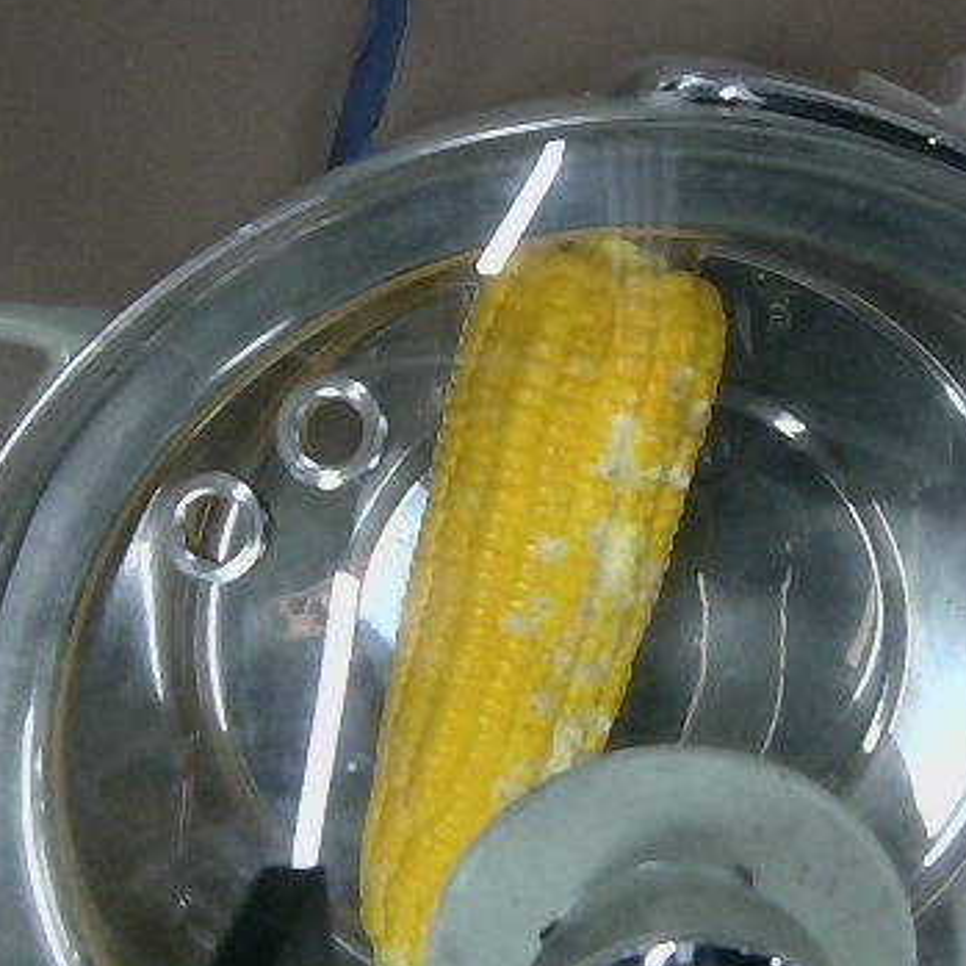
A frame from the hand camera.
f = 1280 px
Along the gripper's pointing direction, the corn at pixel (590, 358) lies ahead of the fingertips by 3.1 inches.
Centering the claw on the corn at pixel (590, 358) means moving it 0.7 inches to the left and 2.5 inches up.
